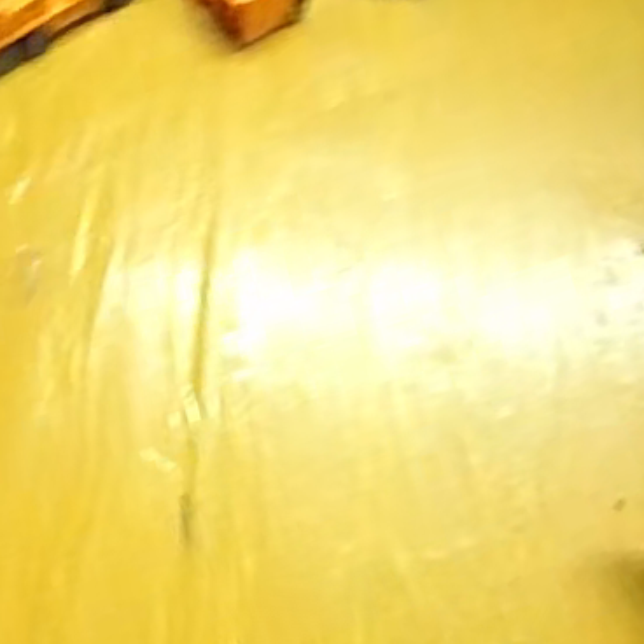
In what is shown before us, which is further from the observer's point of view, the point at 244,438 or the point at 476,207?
the point at 476,207

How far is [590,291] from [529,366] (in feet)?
0.136

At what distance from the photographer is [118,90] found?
42.4 centimetres

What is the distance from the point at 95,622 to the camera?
355mm

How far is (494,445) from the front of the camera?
0.391 meters

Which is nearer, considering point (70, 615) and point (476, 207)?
point (70, 615)

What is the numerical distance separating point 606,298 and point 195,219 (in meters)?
0.167

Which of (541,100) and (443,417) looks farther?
(541,100)

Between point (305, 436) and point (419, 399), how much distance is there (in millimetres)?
46

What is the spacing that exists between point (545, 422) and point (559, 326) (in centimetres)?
3.9

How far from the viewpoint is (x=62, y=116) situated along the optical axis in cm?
42.0

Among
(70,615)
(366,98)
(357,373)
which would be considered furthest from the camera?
(366,98)

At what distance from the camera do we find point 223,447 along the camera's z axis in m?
0.378

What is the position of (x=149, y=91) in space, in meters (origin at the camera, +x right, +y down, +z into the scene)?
(-0.074, -0.098, 0.424)

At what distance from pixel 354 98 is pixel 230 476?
17.4 centimetres

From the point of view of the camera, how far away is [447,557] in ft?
1.221

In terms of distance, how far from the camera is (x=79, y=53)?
16.89 inches

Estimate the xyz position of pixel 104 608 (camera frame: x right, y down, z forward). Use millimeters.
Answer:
(-76, 99, 357)

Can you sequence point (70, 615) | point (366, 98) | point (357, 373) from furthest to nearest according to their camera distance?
1. point (366, 98)
2. point (357, 373)
3. point (70, 615)

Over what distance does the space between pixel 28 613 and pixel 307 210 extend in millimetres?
185

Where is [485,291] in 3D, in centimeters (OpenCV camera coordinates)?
(6.5, -1.3, 41.0)

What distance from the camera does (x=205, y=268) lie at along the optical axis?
1.312ft

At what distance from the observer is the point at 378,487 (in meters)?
0.379
